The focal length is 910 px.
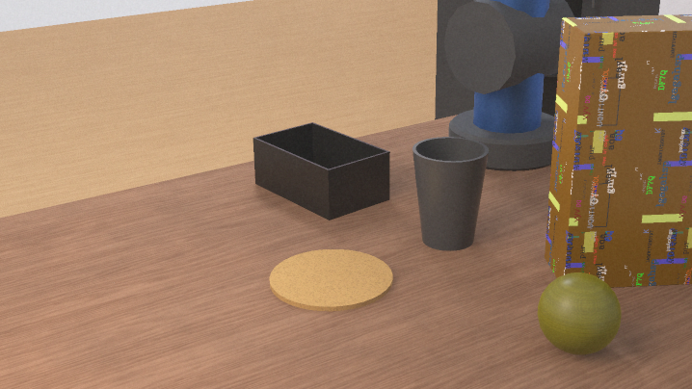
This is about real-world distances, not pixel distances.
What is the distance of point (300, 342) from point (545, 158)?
42.2 centimetres

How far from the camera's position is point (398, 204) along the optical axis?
0.892 meters

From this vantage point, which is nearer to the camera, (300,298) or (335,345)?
(335,345)

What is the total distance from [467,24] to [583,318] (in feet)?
1.410

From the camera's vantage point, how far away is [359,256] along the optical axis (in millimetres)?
778

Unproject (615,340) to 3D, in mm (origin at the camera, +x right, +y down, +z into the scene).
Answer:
(194, 105, 656)

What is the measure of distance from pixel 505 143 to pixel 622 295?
0.278 meters

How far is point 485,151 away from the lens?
776 mm

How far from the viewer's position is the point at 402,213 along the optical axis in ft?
2.862

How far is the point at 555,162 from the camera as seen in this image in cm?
73.3

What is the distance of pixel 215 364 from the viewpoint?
0.635 metres

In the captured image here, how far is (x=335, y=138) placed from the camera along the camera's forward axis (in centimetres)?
94.4

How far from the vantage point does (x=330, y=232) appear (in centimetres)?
83.4

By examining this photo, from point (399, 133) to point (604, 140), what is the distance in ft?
1.427

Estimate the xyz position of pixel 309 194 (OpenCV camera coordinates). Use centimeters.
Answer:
(-3.5, 0.0, 87.3)

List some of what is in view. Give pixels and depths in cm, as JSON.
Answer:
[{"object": "bin", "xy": [316, 180], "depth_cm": 85.8}, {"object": "cup", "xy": [449, 190], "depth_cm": 76.6}, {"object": "ball", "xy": [579, 313], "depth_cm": 60.9}, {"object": "coaster", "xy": [331, 279], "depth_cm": 74.0}]
